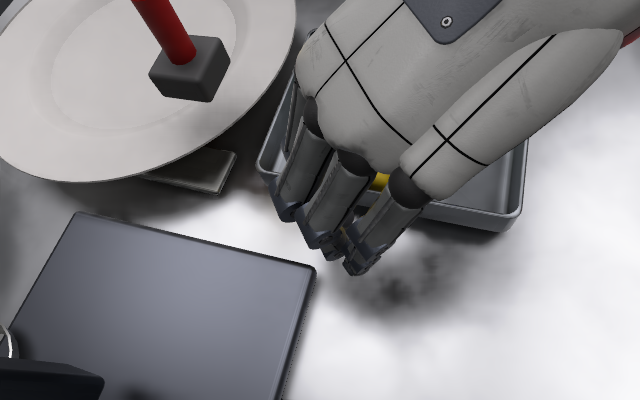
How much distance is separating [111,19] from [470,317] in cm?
37.0

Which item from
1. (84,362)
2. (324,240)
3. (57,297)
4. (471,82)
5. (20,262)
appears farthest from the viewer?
(20,262)

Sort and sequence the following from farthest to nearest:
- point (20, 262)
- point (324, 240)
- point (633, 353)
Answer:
point (20, 262)
point (633, 353)
point (324, 240)

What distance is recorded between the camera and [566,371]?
0.662 ft

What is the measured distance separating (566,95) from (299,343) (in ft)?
0.598

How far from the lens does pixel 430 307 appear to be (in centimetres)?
22.6

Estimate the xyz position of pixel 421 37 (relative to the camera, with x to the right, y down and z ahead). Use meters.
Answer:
(0.027, -0.044, 0.108)

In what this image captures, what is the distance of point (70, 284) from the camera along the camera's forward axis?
254 millimetres

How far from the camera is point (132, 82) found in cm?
31.3

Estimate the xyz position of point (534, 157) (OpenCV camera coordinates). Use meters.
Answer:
(0.137, -0.027, 0.256)

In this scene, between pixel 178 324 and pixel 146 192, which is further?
pixel 146 192

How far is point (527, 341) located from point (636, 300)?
61 mm

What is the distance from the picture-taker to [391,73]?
113 millimetres

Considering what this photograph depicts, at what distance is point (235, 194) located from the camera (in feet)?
0.914

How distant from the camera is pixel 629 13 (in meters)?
0.092

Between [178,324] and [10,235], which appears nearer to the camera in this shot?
[178,324]

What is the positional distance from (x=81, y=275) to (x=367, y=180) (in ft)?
0.706

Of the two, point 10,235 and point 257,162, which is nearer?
point 257,162

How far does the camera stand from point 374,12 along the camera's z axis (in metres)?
0.120

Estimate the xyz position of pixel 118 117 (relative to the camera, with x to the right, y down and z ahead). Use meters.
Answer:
(-0.150, -0.061, 0.299)

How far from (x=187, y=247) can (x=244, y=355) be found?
7.7 centimetres

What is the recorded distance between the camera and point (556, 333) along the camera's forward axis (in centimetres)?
21.0

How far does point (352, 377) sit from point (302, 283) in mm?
57
